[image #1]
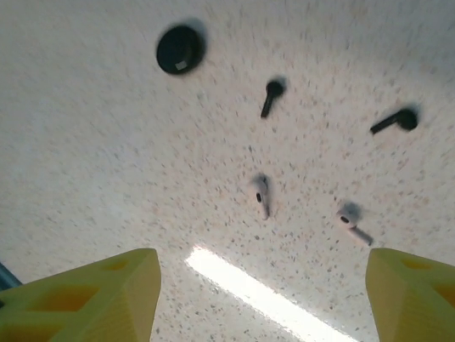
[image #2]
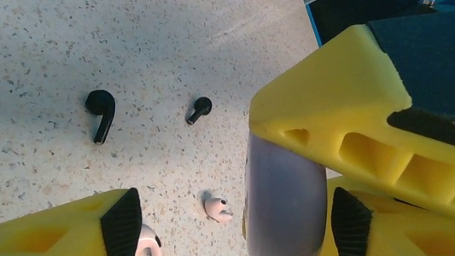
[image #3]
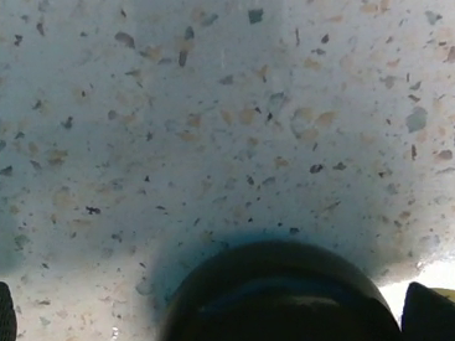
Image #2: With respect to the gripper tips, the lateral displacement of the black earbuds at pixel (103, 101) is 8.1 cm to the left.
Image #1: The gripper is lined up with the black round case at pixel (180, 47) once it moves 7.3 cm to the left and 1.4 cm up.
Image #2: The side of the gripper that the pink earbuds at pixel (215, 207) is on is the left.
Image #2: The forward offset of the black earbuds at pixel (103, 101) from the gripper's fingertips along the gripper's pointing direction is 10.4 cm.
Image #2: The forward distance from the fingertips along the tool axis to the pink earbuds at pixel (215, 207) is 11.3 cm.
